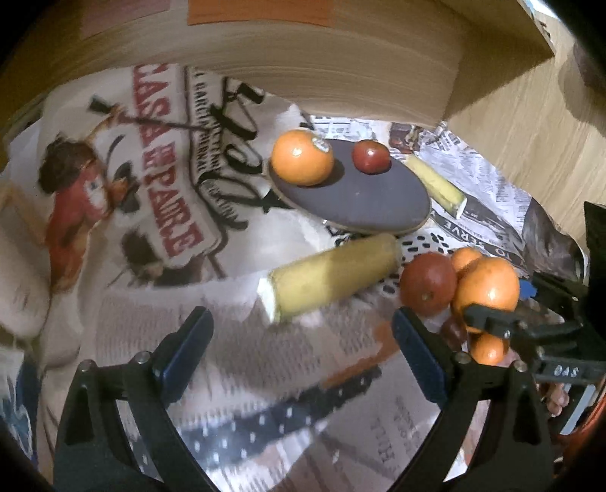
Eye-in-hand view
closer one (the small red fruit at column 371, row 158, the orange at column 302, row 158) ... orange
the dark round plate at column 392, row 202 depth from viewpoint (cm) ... 25.7
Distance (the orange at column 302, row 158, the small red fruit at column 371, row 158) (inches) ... 4.1
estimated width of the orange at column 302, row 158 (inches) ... 2.5
